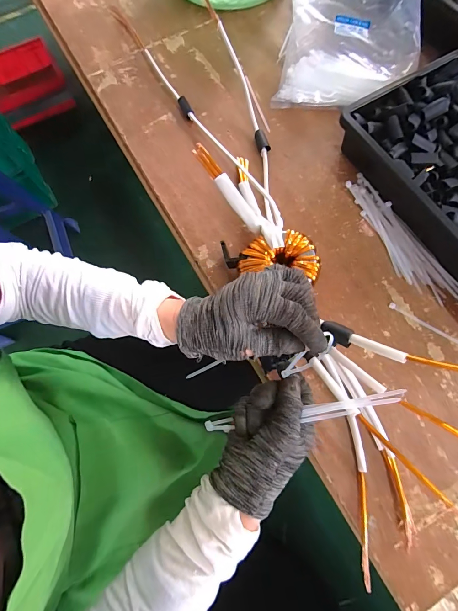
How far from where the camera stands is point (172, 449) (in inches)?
18.02

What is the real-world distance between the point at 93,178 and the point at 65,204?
0.531 feet

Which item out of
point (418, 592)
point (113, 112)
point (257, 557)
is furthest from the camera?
point (257, 557)

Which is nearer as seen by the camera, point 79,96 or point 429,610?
point 429,610

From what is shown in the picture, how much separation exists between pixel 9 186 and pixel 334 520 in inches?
55.04

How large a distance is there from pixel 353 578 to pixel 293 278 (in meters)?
0.981

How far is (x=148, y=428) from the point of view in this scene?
1.451ft

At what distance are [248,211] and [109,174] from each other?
46.14 inches

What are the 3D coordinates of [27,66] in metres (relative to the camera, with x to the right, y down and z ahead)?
(-0.893, -1.070, 1.383)

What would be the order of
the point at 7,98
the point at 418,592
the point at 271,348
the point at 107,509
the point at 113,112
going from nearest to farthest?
the point at 271,348 → the point at 418,592 → the point at 107,509 → the point at 113,112 → the point at 7,98

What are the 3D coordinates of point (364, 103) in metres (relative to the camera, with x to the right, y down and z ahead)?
(0.177, -0.265, 0.402)

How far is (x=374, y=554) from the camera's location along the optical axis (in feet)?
1.061

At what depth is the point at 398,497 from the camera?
0.333 metres

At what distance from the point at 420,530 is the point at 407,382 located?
14.1 cm

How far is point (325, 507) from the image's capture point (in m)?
0.998

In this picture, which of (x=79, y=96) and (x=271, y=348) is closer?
(x=271, y=348)

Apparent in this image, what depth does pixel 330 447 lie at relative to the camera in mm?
347

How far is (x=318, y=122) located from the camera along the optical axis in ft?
1.542

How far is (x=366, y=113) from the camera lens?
1.323 ft

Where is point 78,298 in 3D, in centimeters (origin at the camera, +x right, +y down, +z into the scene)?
(-15.1, -0.9, 32.5)

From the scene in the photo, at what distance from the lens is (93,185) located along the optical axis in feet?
4.402

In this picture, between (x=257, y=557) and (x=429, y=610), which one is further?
(x=257, y=557)

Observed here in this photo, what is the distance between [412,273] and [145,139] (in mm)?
421
